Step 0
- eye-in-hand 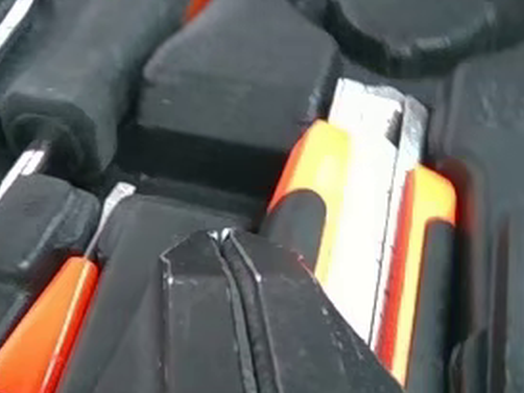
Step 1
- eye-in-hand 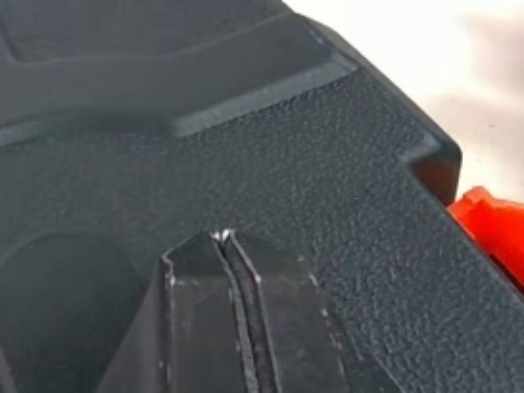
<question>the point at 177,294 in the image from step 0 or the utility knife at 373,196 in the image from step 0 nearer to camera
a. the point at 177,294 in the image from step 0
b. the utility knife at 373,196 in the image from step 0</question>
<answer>a</answer>
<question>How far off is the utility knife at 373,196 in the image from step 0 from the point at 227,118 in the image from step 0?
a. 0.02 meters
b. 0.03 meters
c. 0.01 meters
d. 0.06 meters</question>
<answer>b</answer>
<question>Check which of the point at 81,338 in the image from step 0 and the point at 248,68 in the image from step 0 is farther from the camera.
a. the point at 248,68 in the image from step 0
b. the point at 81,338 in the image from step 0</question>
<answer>a</answer>
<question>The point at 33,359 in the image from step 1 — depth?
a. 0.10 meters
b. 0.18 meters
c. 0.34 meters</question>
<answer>a</answer>
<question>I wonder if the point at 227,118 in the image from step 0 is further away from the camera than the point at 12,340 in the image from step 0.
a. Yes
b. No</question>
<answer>a</answer>
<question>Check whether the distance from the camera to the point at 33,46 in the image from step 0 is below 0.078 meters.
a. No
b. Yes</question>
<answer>a</answer>
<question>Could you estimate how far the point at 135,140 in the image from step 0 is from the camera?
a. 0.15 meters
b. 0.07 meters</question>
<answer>a</answer>
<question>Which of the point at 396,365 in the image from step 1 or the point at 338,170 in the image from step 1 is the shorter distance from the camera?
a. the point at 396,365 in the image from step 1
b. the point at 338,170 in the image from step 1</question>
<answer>a</answer>
